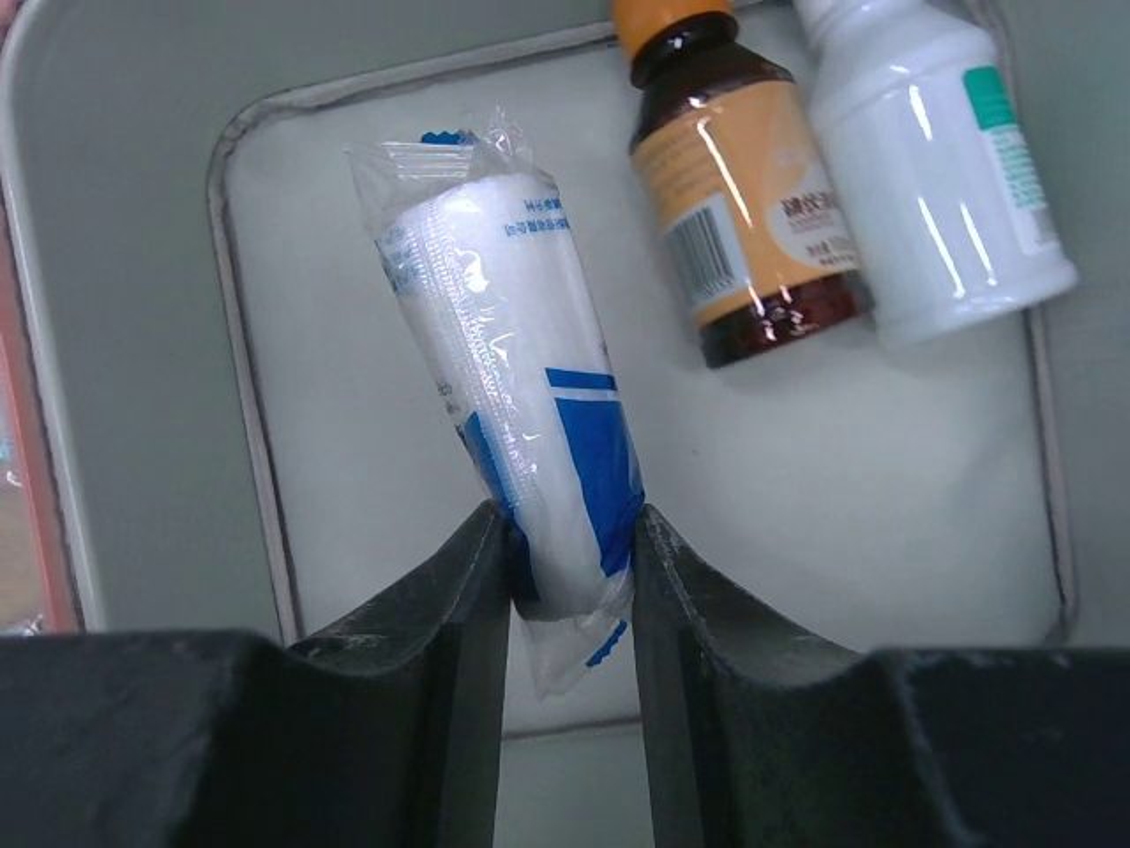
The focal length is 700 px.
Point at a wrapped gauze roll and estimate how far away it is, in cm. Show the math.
Location: (504, 338)
Opposite edges: (451, 421), (610, 362)
Span in the image = √((610 − 451)² + (421 − 362)²) = 170 px
Physical span ≈ 3.2 cm
Depth = focal length × physical span / span in the image = 700 × 3.2 / 170 = 13.2 cm
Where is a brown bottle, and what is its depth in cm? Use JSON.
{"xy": [742, 196], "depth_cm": 16.3}
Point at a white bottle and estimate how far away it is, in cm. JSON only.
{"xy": [927, 159], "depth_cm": 15.8}
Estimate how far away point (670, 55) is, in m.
0.173
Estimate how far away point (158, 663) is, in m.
0.033
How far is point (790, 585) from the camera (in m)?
0.209
